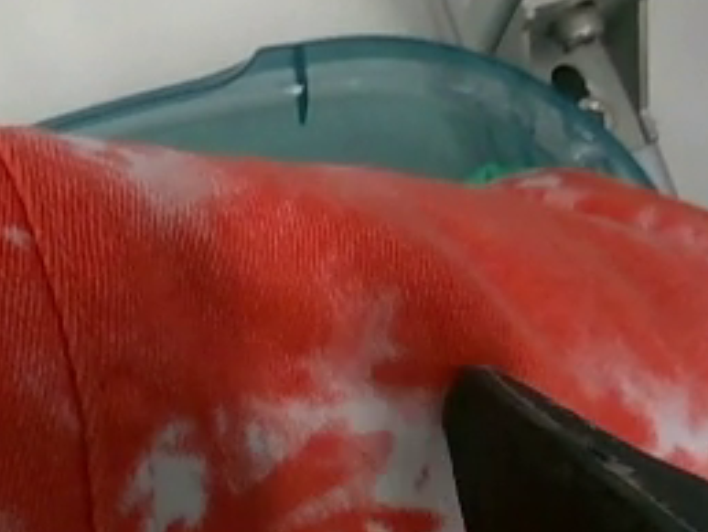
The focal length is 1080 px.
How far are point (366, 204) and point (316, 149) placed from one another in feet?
0.442

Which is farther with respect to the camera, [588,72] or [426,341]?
[588,72]

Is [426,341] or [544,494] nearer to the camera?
[544,494]

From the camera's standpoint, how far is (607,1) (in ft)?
0.993

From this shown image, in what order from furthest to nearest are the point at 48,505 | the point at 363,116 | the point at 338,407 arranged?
the point at 363,116 → the point at 338,407 → the point at 48,505

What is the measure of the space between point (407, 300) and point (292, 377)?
19 millimetres

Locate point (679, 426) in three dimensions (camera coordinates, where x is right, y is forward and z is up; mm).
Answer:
(46, 166, -23)

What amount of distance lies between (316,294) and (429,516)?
0.112 ft

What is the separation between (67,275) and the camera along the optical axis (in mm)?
119

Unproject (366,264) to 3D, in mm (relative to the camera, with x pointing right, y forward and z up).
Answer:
(1, 145, 0)

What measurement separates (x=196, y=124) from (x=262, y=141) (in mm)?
18

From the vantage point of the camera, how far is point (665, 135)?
372 mm

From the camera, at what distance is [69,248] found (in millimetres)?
120

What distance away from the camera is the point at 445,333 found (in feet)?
0.486

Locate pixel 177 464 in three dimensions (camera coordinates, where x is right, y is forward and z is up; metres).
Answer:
(-0.021, 0.129, -0.024)

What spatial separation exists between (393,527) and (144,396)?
0.134 feet

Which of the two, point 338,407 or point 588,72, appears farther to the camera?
point 588,72

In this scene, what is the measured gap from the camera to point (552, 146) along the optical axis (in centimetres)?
28.5

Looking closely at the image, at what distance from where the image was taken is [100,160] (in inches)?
5.18

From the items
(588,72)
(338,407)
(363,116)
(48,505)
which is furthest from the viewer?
(588,72)

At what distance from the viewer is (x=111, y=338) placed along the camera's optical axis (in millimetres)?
122

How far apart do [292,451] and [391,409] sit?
0.015 meters

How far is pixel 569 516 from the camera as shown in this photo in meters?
0.115
